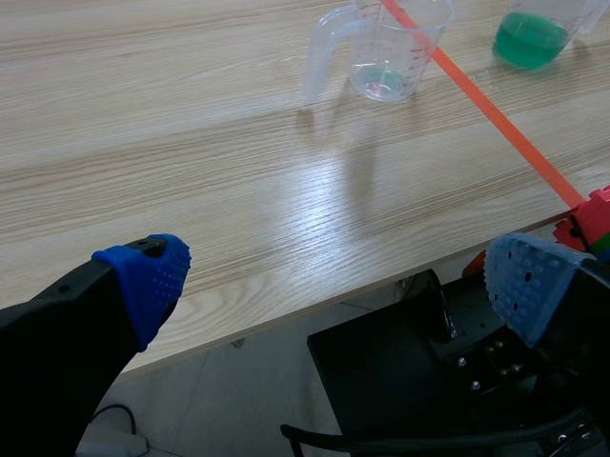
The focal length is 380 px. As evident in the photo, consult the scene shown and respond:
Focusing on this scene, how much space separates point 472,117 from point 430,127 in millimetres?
51

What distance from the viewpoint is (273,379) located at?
888mm

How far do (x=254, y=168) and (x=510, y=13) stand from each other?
13.67 inches

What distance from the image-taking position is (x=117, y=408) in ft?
2.723

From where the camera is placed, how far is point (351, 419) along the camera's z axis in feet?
1.477

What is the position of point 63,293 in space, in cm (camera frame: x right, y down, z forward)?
(-4.9, 1.2, 7.4)

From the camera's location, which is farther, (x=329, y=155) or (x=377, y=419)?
(x=377, y=419)

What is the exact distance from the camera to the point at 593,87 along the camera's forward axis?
1.398 feet

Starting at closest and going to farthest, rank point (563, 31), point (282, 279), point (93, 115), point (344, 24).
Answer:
point (282, 279) < point (344, 24) < point (93, 115) < point (563, 31)

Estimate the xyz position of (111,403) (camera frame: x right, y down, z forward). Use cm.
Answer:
(-44.3, 37.8, 83.7)

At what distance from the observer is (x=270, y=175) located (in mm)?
327

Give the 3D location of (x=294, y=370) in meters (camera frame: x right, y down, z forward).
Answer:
(-0.032, 0.325, 0.901)

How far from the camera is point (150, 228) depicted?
0.291 m

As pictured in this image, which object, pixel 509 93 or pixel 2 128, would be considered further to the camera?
pixel 509 93

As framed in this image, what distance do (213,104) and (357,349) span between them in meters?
0.342

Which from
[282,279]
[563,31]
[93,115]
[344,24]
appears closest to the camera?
[282,279]

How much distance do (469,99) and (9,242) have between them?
442mm

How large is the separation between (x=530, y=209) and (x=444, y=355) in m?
0.230

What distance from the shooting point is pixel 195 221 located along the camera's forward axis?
297 mm

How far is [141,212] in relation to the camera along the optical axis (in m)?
0.298

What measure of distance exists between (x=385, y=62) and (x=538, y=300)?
12.26 inches

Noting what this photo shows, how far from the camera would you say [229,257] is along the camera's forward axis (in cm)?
28.2
